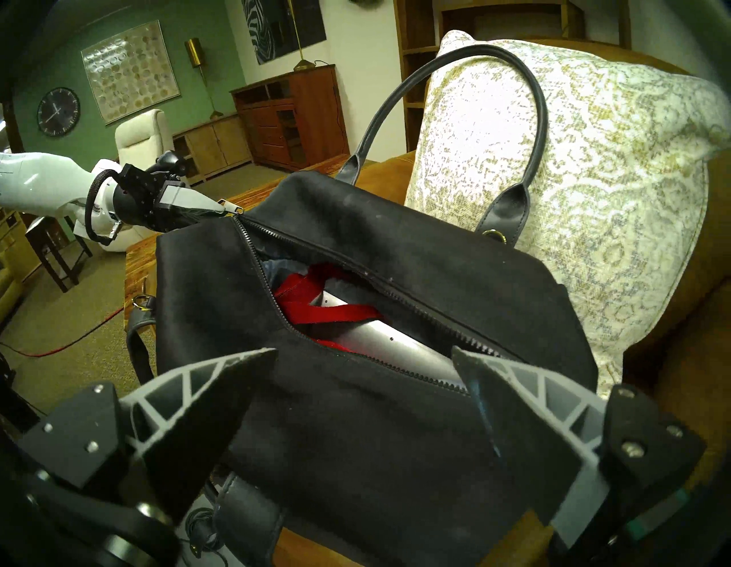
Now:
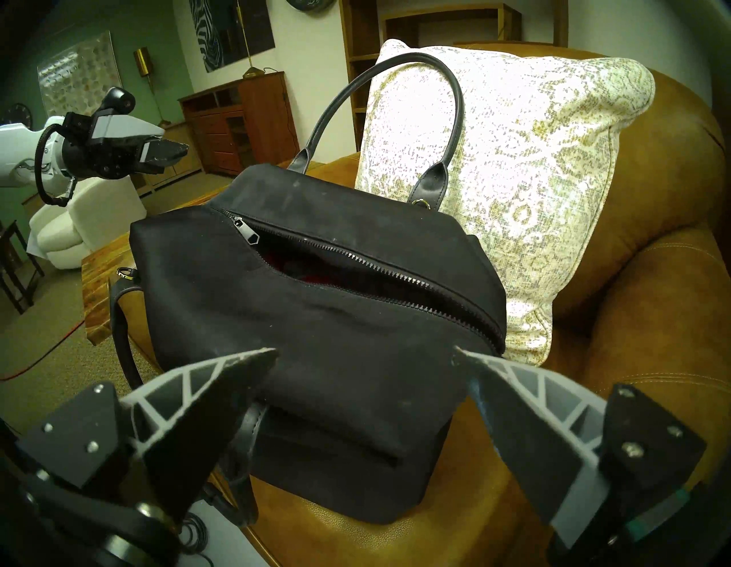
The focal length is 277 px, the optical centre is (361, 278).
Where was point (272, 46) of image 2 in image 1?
[323, 38]
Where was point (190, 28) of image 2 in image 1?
[241, 19]
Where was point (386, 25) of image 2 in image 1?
[442, 17]
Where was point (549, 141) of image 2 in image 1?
[650, 168]
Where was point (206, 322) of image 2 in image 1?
hidden
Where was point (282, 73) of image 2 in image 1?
[333, 67]
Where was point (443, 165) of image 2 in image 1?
[524, 187]
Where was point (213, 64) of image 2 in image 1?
[265, 56]
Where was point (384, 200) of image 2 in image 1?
[448, 233]
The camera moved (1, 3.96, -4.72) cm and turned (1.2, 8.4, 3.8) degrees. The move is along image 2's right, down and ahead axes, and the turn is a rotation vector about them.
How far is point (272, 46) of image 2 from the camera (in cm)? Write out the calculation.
Match in image 1: (323, 38)
Lens distortion: too large to triangulate
Estimated depth ≈ 211.3 cm
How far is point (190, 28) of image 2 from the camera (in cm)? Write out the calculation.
Match in image 1: (241, 19)
Lens distortion: too large to triangulate
Estimated depth ≈ 267.7 cm
